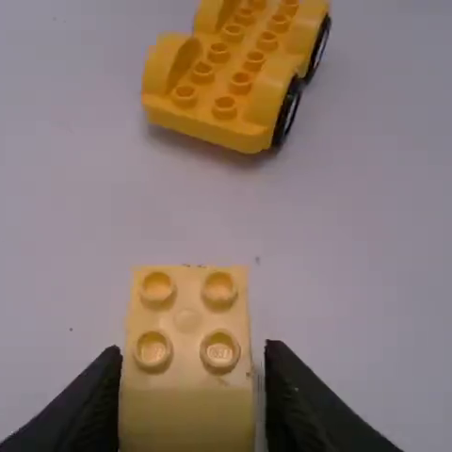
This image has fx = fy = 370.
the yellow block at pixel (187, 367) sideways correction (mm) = left by 2
